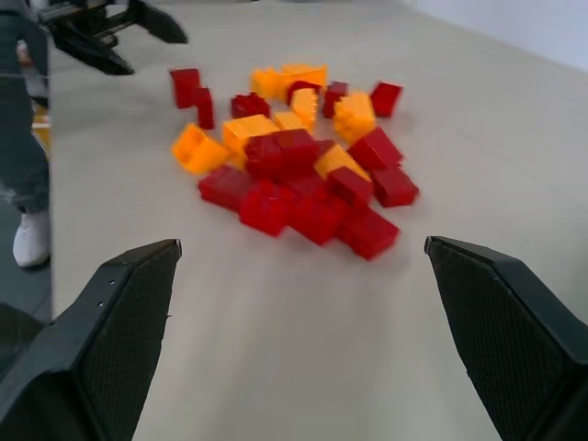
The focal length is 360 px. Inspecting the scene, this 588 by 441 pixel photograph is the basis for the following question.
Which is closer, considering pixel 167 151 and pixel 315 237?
pixel 315 237

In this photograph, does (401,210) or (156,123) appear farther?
(156,123)

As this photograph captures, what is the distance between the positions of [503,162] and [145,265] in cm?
36.7

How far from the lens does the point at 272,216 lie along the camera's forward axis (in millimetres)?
241

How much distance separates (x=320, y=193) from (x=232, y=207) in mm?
63

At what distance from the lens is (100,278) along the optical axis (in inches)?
2.78

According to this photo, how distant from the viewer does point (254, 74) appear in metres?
0.406

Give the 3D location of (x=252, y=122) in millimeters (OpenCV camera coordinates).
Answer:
(-32, -80, 305)

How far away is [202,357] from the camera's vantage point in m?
0.182

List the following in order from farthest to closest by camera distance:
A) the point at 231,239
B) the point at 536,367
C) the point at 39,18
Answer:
the point at 39,18 → the point at 231,239 → the point at 536,367

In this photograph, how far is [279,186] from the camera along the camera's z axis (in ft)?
0.895

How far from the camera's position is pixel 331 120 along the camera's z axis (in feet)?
1.236

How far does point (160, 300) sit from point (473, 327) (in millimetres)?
71

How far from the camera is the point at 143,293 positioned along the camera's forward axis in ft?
0.250

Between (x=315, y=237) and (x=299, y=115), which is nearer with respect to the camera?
(x=315, y=237)

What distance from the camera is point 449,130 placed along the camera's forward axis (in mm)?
391

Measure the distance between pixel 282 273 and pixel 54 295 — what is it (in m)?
0.129

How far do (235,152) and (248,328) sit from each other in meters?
0.152

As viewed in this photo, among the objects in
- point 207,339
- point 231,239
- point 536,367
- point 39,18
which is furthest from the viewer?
point 39,18

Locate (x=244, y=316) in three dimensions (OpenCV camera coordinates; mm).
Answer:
(-25, 55, 202)

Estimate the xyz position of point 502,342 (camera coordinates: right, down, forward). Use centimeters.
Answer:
(4.1, 2.4, 6.9)

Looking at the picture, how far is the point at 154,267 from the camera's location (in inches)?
3.26
